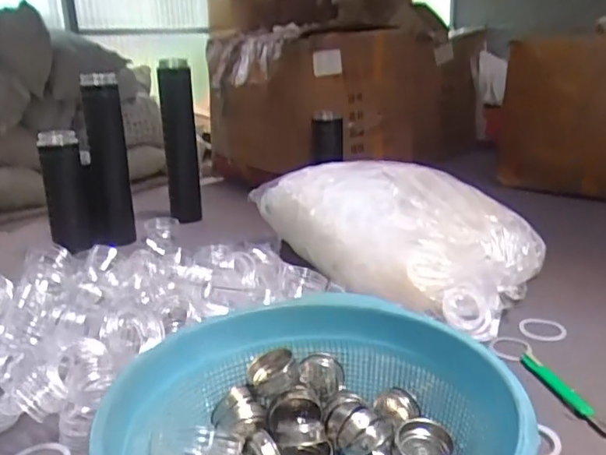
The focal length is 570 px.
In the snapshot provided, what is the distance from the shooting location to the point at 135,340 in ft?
2.287

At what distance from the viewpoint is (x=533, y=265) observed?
819 millimetres

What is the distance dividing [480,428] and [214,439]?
205 millimetres

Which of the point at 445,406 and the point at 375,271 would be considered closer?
the point at 445,406

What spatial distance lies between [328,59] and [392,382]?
883mm

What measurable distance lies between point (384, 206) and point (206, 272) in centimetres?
31.3

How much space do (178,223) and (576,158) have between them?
93.4cm

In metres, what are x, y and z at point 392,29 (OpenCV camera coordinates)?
(0.205, -0.452, 1.303)

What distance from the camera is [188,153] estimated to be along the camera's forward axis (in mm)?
1258

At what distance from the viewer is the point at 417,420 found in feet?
1.554

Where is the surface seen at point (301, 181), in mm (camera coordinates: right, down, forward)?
(-3, -80, 1008)

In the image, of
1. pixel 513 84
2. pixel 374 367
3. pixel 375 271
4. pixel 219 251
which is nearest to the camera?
pixel 374 367

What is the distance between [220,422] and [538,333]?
0.479 m

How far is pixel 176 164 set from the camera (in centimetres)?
124.2

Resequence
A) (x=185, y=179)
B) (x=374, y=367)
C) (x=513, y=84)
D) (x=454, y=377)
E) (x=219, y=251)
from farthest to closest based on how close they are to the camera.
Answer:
(x=513, y=84), (x=185, y=179), (x=219, y=251), (x=374, y=367), (x=454, y=377)

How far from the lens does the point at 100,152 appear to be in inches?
43.47

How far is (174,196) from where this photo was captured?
4.254 ft

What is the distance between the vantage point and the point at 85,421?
1.839 ft

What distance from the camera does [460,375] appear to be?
45.8 centimetres

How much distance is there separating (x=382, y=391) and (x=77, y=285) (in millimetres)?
515

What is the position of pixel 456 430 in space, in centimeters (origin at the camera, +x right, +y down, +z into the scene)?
(12.3, 16.2, 45.8)

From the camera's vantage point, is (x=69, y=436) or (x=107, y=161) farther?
(x=107, y=161)

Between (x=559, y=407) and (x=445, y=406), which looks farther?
(x=559, y=407)
